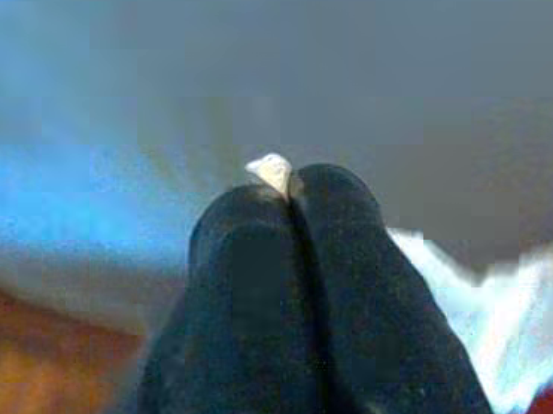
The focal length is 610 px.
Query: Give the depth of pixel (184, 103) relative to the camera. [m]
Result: 0.344 m
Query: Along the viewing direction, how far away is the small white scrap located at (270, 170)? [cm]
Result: 10.3 cm
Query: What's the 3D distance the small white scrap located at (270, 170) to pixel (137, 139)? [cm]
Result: 31.7 cm
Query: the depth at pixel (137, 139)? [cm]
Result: 40.3 cm
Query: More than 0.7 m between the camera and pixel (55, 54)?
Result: No
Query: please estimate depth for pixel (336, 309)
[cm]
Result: 6.4 cm
